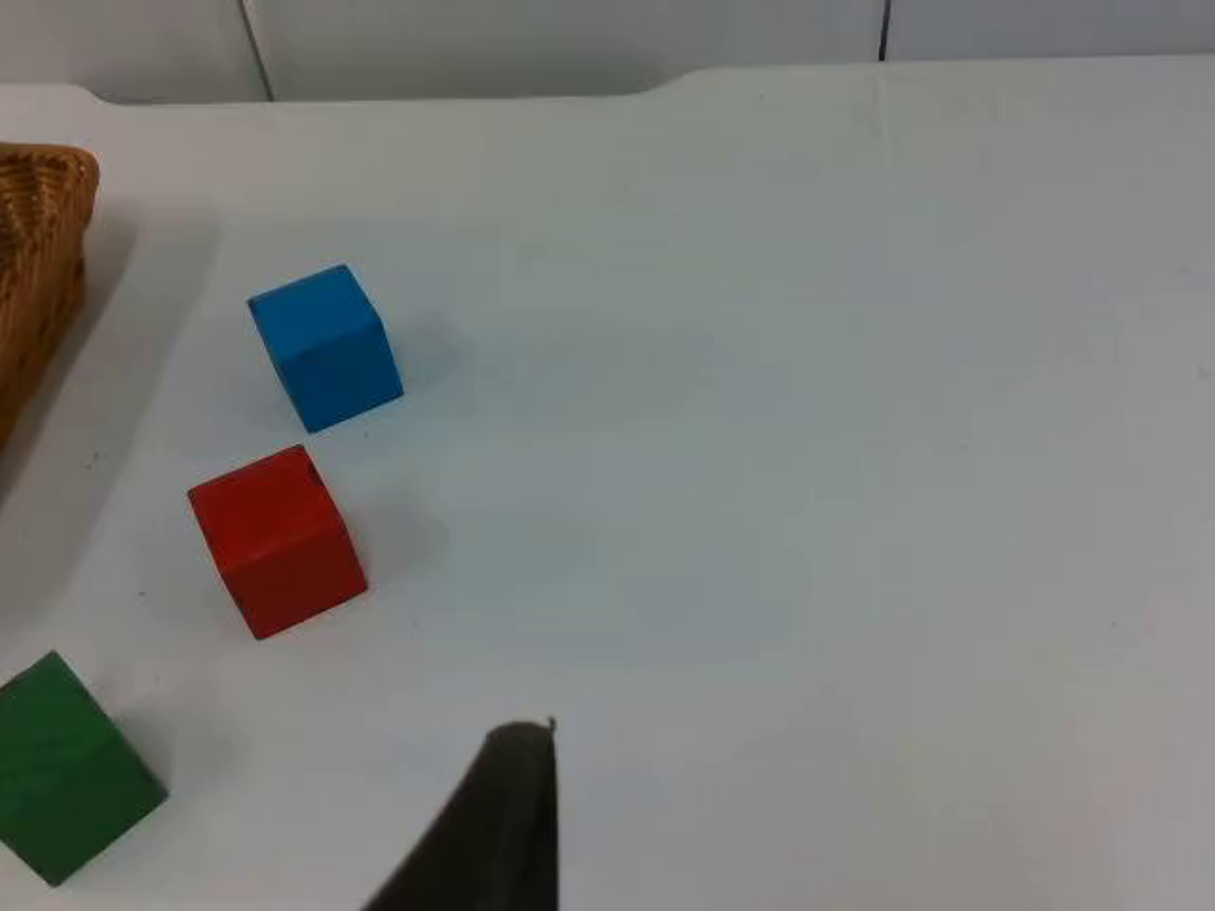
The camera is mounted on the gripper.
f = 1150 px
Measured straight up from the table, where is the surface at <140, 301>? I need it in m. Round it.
It's 0.00 m up.

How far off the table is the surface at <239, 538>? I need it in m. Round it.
It's 0.05 m up.

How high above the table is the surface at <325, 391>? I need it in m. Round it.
Its height is 0.02 m.

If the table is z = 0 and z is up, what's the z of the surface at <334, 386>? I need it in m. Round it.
It's 0.02 m up.

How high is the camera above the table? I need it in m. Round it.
The camera is at 0.39 m.

